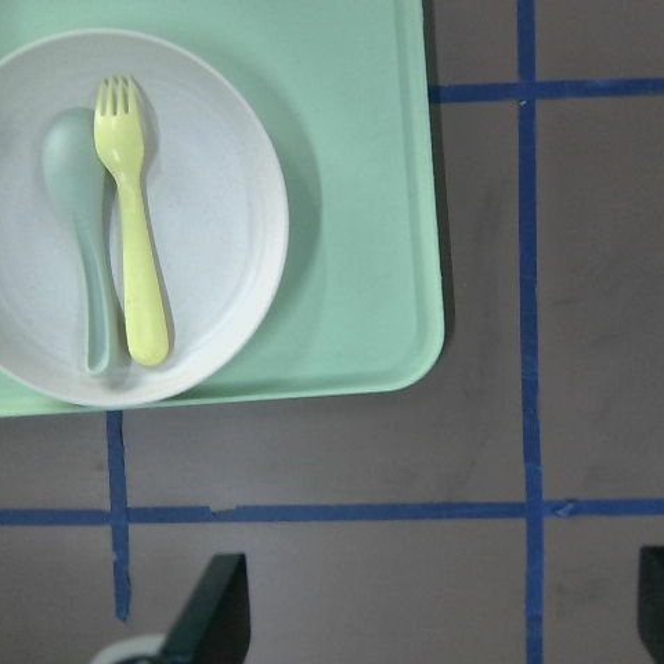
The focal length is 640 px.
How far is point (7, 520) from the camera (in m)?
0.382
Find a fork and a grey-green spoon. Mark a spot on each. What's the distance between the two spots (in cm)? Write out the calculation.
Fork: at (119, 141), depth ≈ 34.7 cm
Grey-green spoon: at (74, 166), depth ≈ 34.7 cm
Difference in the image plane ≈ 2.8 cm
Depth difference = 34.7 - 34.7 = 0.0 cm
Straight-line distance = sqrt(difference in the image plane^2 + depth difference^2) = sqrt(2.8^2 + 0.0^2) = 2.8 cm
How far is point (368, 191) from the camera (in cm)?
36.4
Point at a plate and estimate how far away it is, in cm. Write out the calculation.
Pixel: (215, 183)
Opposite edges: (117, 31), (117, 407)
Apparent size = 407 - 31 = 376 px
Actual size ≈ 20.3 cm
Depth = focal length * actual size / apparent size = 640 * 20.3 / 376 = 34.6 cm
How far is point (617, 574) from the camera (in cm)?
37.7
